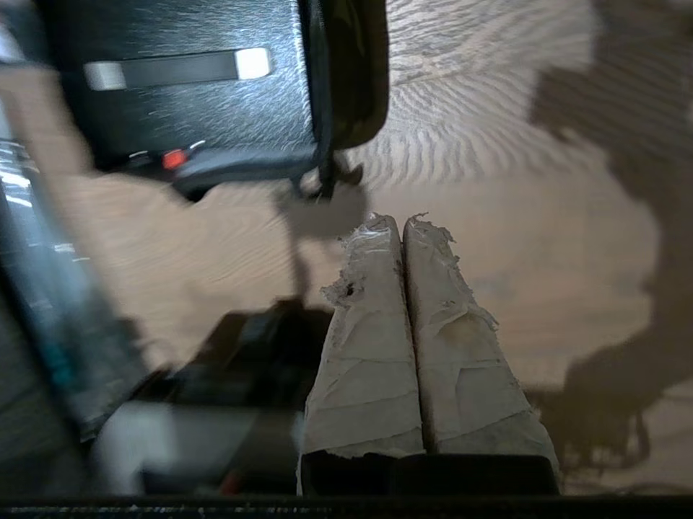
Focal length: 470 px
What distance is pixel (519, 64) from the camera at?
about 0.524 meters

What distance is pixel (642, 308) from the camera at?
about 0.602 meters

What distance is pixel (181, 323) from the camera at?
about 0.831 meters

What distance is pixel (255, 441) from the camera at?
about 0.511 meters

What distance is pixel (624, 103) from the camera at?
about 0.509 meters

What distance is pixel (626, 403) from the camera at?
about 0.675 meters

